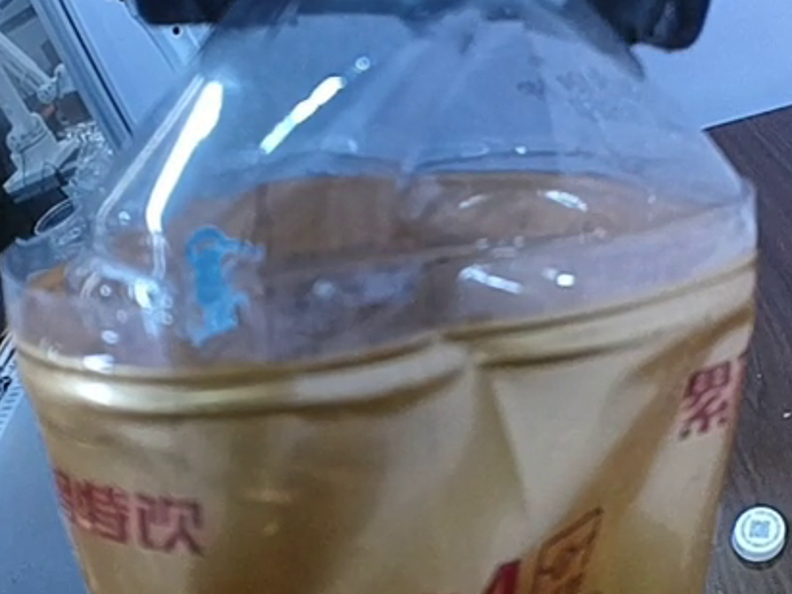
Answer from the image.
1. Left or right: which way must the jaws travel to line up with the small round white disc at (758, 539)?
Right for the small round white disc at (758, 539).
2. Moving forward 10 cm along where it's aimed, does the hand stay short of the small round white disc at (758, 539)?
yes
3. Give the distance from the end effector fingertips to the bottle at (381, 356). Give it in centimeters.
Close to 6.1 cm.
